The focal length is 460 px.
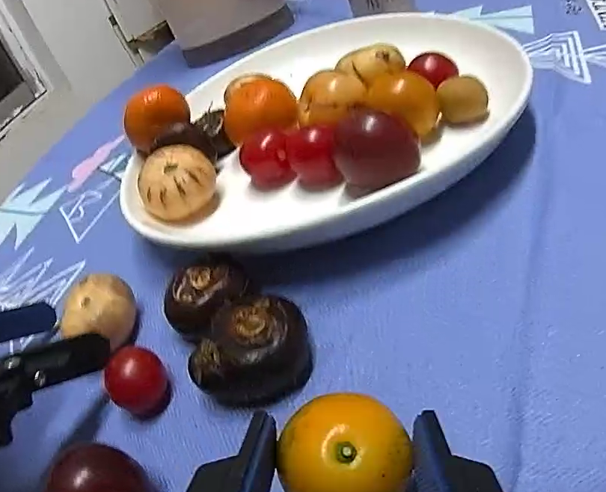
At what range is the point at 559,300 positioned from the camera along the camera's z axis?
5.85 inches

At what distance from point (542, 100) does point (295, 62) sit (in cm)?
20.0

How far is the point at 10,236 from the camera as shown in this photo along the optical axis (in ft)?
1.343

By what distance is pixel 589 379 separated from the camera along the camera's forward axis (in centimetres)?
12.3

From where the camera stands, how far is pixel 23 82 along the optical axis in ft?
4.206

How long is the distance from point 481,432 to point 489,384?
1.7 centimetres

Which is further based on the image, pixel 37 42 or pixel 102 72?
pixel 102 72

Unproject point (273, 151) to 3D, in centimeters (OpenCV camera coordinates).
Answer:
(-1.6, -5.0, 24.0)

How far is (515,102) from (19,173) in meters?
1.449

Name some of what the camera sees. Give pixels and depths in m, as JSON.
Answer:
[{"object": "dark red plum", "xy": [97, 487], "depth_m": 0.123}, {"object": "yellow-orange fruit", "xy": [344, 457], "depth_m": 0.098}]

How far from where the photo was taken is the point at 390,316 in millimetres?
173

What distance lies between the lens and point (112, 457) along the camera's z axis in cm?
13.6

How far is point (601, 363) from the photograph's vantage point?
4.92 inches

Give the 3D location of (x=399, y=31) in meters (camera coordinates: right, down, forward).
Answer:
(0.070, -0.169, 0.325)

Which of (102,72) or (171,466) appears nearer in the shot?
(171,466)

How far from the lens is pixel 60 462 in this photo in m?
0.132

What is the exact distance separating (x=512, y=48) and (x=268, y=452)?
250mm
